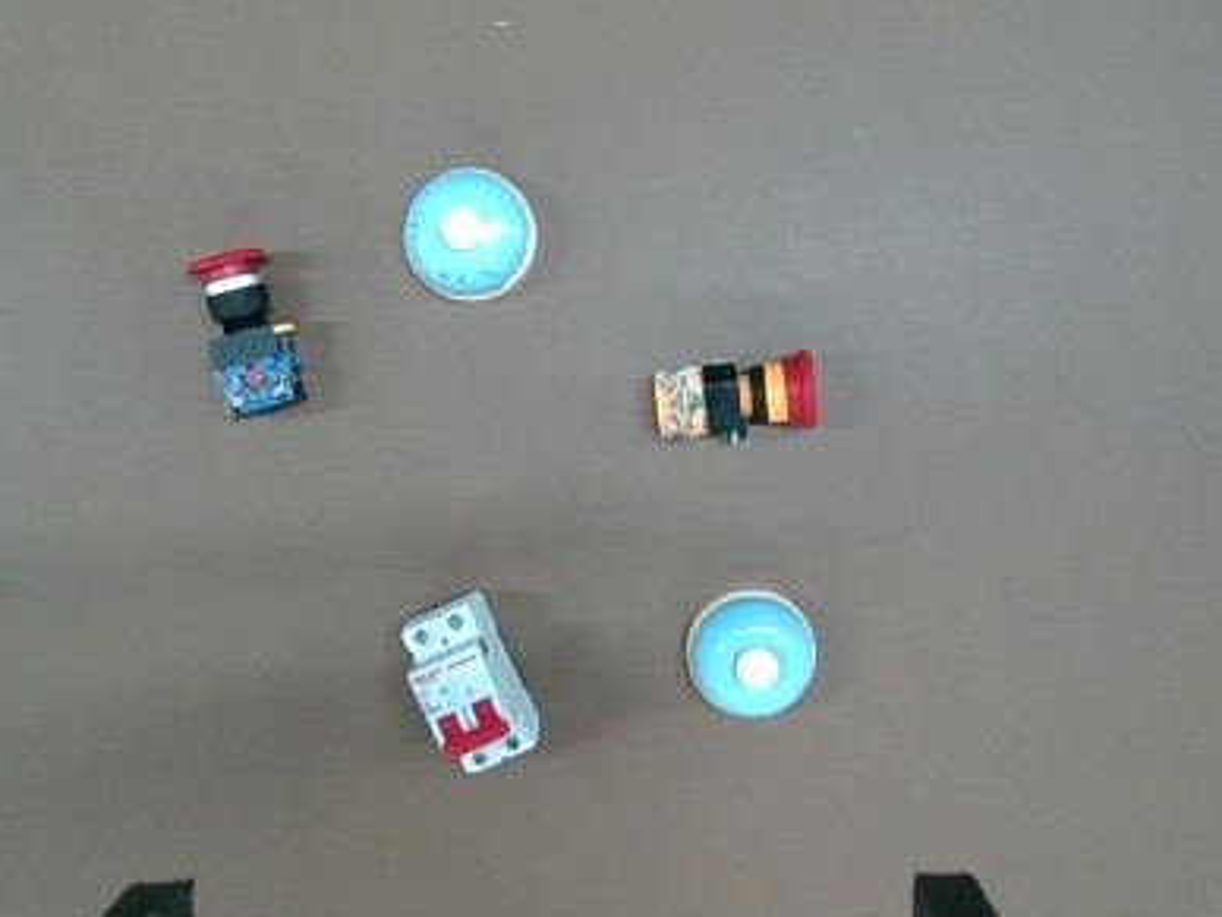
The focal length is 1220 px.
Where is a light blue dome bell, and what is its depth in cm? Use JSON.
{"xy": [748, 647], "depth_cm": 58.7}
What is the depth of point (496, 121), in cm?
59.9
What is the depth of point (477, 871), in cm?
62.8
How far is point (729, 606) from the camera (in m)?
0.598
